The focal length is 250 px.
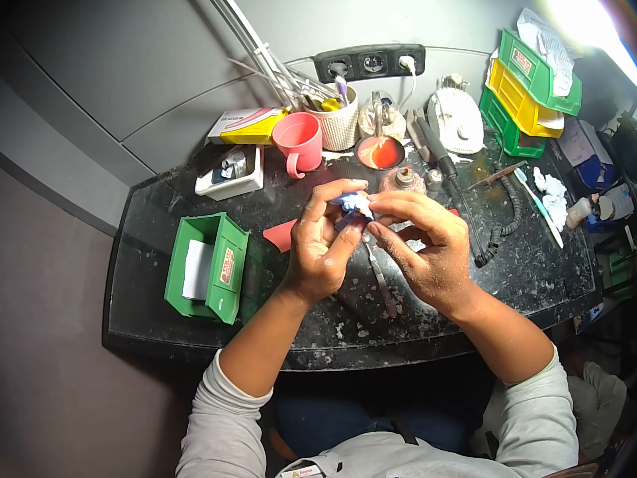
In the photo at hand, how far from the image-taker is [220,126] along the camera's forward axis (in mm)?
429

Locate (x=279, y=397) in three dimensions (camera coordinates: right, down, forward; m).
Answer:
(-0.095, 0.399, 0.519)

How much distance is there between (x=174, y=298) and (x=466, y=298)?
0.416 m

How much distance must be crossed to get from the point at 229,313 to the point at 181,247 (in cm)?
13.9

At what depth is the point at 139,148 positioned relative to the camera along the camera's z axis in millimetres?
501

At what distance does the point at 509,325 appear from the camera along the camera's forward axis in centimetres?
21.6

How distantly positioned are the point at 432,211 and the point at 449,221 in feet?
0.064

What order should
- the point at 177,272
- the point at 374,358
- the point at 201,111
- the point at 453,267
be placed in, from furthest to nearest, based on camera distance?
1. the point at 201,111
2. the point at 177,272
3. the point at 374,358
4. the point at 453,267

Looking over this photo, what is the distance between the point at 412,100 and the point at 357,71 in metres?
0.153

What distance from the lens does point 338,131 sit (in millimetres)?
414

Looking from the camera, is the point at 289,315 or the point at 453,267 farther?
the point at 289,315

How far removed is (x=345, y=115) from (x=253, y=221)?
0.254 meters

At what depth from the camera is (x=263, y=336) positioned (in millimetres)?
282

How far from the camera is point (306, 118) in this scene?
0.409 meters

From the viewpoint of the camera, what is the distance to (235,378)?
28.0cm

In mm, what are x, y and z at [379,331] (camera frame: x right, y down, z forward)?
(91, 135, 335)

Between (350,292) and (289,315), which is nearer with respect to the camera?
(289,315)

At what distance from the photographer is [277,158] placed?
502 mm

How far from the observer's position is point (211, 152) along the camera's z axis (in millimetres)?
444

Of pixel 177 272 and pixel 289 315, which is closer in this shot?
pixel 289 315

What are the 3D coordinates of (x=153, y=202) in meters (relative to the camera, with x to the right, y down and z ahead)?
(-0.431, -0.102, 0.536)

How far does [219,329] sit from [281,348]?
14.2 centimetres

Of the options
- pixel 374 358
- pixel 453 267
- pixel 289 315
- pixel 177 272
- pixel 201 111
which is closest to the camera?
pixel 453 267
